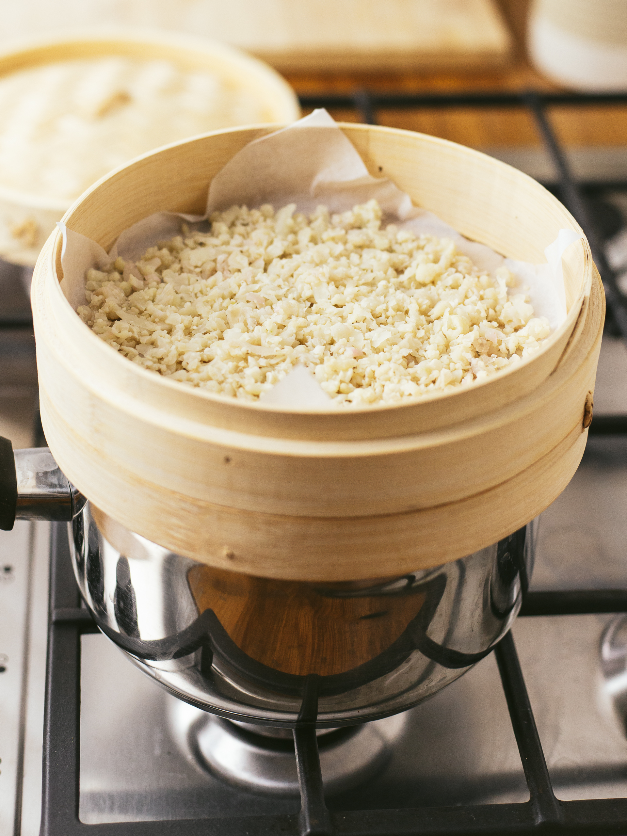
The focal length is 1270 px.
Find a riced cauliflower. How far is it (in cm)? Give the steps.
Pixel: (312, 308)
Opposite edges: (88, 294), (546, 321)
Span in pixels = sqrt((546 - 88)^2 + (321 - 294)^2) = 459 px
Physical span: about 21.3 cm
Distance from the camera = focal length * physical span / span in pixels = 1270 * 21.3 / 459 = 58.9 cm
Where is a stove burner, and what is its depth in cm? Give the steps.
Pixel: (277, 751)
Opposite edges: (176, 742), (389, 757)
Span in pixels = sqrt((389 - 176)^2 + (757 - 742)^2) = 214 px
Physical span: about 10.8 cm
Distance from the camera = focal length * physical span / span in pixels = 1270 * 10.8 / 214 = 64.1 cm
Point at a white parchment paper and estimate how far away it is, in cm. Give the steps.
Pixel: (310, 185)
Opposite edges: (63, 227), (573, 240)
Span in pixels = sqrt((573 - 63)^2 + (240 - 227)^2) = 510 px
Physical span: about 25.4 cm
Distance from the camera = focal length * physical span / span in pixels = 1270 * 25.4 / 510 = 63.3 cm
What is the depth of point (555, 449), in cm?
53.3
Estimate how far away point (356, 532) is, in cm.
50.2
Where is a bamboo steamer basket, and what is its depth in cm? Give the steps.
Pixel: (320, 455)
Opposite edges: (44, 417), (592, 379)
Span in pixels = sqrt((592 - 44)^2 + (417 - 379)^2) = 549 px
Physical span: about 21.9 cm
Distance from the camera = focal length * physical span / span in pixels = 1270 * 21.9 / 549 = 50.7 cm
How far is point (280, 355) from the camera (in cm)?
56.1
